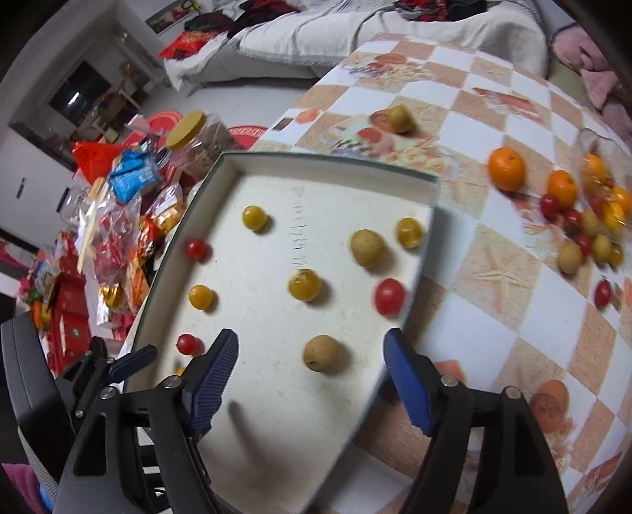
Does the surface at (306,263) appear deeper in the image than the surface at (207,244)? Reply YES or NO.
NO
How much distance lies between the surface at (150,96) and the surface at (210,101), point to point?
3403 mm
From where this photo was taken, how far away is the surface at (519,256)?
136 mm
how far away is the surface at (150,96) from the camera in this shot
3099 mm
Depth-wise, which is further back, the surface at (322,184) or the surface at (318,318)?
the surface at (322,184)
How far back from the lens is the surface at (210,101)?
1601 mm
